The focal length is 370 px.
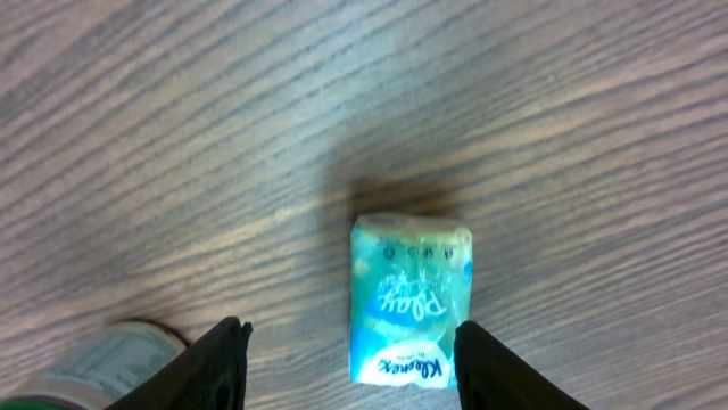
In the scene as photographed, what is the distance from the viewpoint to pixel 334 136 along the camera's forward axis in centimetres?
17.2

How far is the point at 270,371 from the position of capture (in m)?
0.197

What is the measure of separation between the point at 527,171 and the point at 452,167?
35 millimetres

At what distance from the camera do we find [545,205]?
6.84 inches

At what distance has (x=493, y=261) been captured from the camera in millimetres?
180

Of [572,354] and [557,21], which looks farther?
[572,354]

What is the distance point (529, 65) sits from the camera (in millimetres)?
162

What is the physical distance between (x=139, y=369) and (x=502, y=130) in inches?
7.67

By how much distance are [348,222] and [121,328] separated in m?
0.125

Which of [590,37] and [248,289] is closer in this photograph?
[590,37]

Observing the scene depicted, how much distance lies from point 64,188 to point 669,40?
290 millimetres

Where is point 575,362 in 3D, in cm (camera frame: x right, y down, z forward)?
(11.0, 8.2, 18.8)

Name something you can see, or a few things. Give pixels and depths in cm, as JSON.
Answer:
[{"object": "teal Kleenex tissue pack", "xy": [411, 303], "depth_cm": 14.4}]

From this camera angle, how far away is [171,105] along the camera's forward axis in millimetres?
173

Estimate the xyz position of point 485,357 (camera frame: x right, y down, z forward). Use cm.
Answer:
(2.5, 3.1, 7.4)

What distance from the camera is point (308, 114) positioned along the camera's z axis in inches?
6.72

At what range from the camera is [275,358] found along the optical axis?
7.68 inches
